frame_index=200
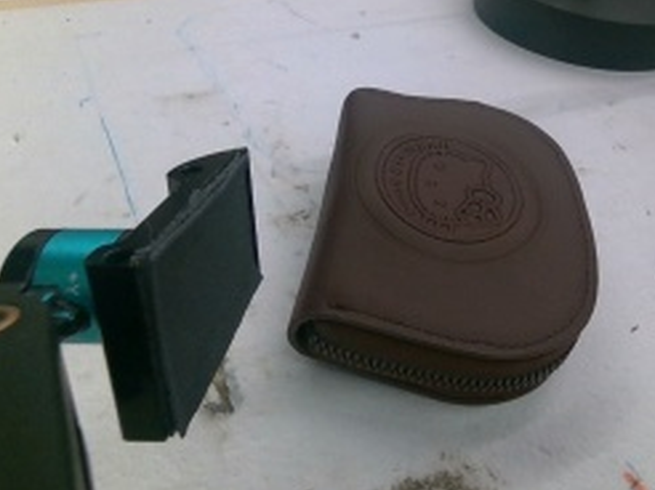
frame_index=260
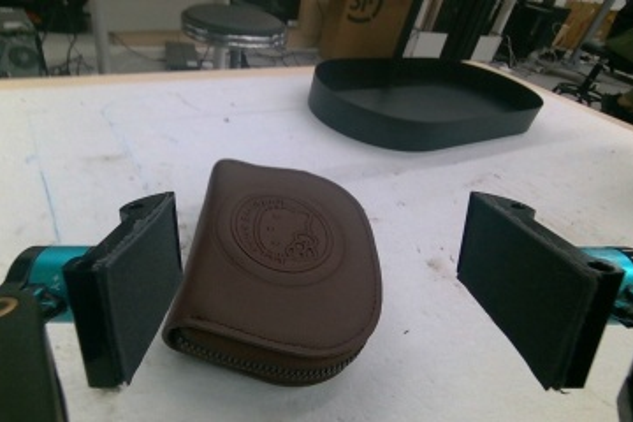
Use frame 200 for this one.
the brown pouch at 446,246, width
84 mm
